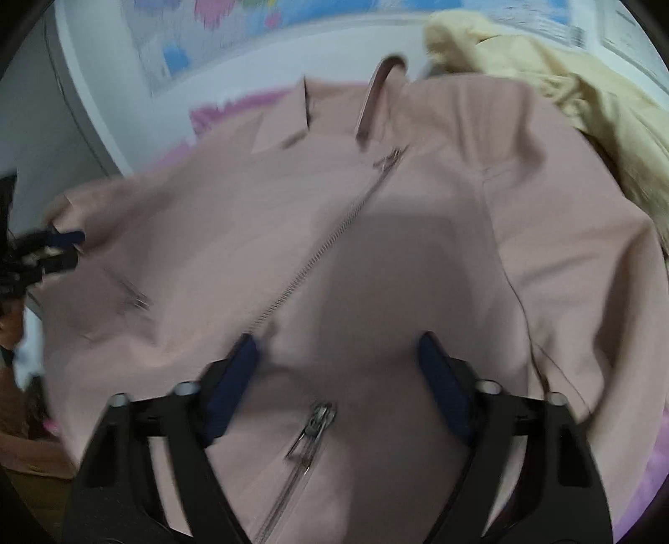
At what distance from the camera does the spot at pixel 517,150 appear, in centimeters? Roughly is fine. 13 centimeters
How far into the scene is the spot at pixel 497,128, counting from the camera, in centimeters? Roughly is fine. 14 centimeters
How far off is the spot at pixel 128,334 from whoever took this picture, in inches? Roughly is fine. 7 inches
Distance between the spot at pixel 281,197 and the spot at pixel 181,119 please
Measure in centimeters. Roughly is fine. 57 centimeters
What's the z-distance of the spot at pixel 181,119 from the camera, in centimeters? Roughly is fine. 50 centimeters
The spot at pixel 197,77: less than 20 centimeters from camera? No
